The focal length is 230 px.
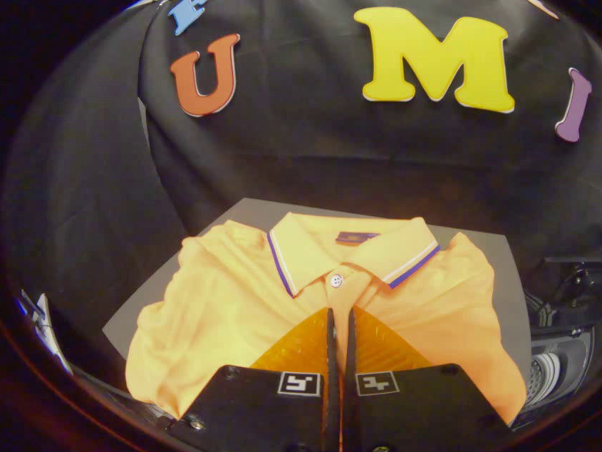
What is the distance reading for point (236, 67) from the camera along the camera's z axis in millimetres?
465

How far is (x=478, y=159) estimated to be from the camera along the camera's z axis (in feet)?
1.40

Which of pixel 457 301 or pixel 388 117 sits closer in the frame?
pixel 457 301

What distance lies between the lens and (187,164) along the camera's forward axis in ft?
2.51

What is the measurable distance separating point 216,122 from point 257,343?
0.70m

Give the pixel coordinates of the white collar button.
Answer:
[336, 279]

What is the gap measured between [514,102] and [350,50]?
1.370ft

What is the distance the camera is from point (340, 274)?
0.15 metres

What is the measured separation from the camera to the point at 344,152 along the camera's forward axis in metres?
0.55

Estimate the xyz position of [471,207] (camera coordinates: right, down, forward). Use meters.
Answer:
(0.486, -0.058, 0.524)

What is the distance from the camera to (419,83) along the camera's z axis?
0.36 meters

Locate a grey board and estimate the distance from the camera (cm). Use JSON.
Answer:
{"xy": [252, 211], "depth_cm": 32.4}

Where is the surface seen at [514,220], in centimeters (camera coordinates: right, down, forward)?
(66.4, -1.3, 48.7)

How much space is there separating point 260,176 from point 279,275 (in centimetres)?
57.3

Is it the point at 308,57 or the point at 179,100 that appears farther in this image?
the point at 179,100

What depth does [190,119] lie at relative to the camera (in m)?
0.63

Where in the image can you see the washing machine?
[558,370]

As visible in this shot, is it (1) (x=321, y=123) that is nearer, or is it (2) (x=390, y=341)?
(2) (x=390, y=341)

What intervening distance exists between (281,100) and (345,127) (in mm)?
188

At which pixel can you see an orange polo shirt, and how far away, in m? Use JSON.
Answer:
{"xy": [224, 309], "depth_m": 0.156}

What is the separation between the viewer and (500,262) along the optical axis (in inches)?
6.61
